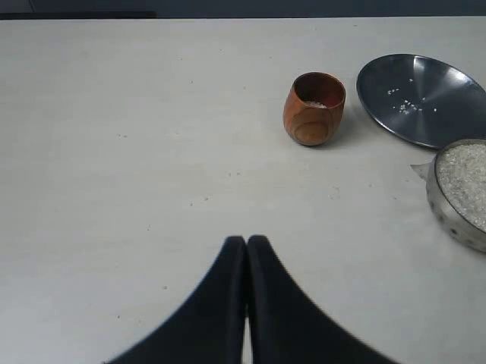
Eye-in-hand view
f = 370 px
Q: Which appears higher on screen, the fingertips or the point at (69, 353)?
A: The fingertips.
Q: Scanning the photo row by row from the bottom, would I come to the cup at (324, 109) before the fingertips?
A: No.
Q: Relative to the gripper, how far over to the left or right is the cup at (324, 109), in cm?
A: Right by 9.5 cm.
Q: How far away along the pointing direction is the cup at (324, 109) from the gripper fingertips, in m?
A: 0.333 m.
